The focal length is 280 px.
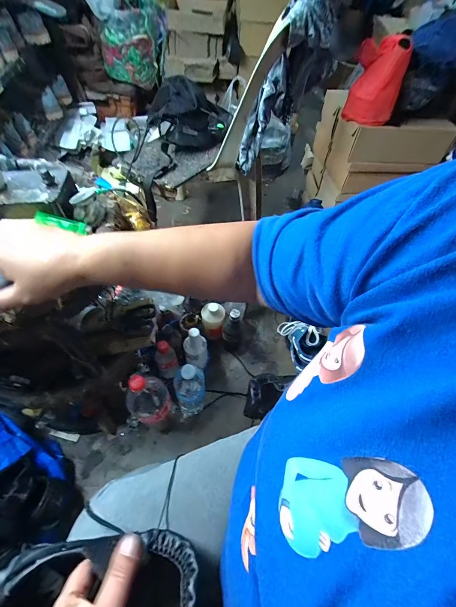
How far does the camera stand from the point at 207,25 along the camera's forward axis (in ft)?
4.526

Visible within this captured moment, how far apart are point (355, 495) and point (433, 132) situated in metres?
1.072

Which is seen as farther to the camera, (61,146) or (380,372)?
(61,146)

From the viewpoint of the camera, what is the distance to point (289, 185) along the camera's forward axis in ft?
4.911

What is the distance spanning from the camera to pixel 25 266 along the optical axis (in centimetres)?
28.2

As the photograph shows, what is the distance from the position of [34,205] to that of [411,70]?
0.945 meters

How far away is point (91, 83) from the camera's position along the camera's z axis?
4.518 feet

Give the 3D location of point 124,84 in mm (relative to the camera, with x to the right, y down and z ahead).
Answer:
(-523, -1111, 1433)

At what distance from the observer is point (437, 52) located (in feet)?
2.363

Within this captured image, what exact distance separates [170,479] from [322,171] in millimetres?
1129

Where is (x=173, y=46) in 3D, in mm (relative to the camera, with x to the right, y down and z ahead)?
(-263, -1235, 1356)

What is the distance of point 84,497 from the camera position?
0.703m

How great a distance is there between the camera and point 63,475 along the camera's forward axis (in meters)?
0.685

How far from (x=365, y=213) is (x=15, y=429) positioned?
2.740 feet

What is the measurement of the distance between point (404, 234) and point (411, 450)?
11.7 centimetres

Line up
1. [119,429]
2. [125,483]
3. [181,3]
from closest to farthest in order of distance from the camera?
[125,483] < [119,429] < [181,3]

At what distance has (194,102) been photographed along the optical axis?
0.831 meters

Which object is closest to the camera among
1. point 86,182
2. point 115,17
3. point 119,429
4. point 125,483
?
point 125,483

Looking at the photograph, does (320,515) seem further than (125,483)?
No

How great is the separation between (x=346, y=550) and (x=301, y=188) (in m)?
1.532

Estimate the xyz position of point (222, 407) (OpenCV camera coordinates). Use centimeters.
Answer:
(-1.6, 31.4, 84.9)

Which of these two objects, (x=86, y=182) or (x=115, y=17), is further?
(x=115, y=17)

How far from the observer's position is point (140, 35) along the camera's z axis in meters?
1.264
